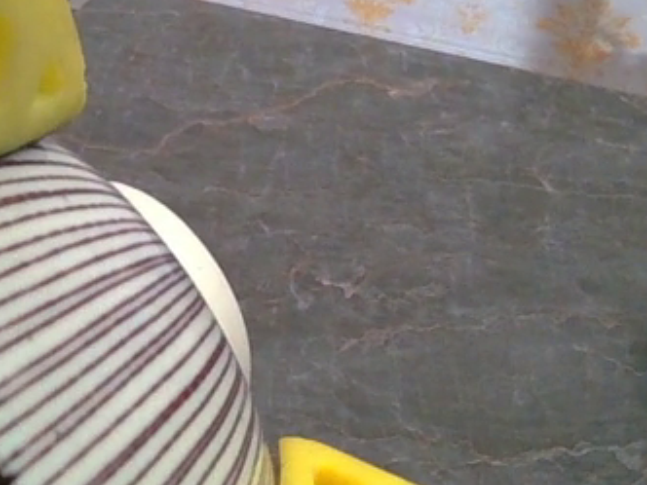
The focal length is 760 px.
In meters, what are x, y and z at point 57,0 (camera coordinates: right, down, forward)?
(-0.022, -0.020, 0.059)

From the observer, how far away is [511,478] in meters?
0.342

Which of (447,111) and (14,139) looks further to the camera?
(447,111)

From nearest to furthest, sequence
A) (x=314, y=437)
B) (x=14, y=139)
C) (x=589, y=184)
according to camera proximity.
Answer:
(x=14, y=139) → (x=314, y=437) → (x=589, y=184)

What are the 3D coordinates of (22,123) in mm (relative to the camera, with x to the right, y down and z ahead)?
(-26, -10, 62)

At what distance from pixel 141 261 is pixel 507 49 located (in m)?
0.488

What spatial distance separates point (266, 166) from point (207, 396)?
1.305 ft

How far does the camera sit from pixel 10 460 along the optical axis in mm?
48

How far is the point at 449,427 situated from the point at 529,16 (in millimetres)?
278

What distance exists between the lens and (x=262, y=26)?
559 mm

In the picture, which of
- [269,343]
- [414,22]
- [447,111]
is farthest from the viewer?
[414,22]

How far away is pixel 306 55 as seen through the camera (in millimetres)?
535

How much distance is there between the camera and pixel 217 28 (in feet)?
1.831

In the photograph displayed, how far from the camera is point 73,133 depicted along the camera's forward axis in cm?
48.2

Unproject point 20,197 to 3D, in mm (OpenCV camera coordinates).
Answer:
(-26, -4, 62)

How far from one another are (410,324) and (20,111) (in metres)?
0.341

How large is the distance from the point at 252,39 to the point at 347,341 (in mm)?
264

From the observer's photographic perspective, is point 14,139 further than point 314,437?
No

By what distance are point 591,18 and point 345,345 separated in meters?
0.263

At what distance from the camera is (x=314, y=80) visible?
0.517 m

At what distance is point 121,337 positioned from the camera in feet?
0.206

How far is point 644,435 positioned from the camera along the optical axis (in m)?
0.356

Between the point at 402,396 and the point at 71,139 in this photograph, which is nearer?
the point at 402,396
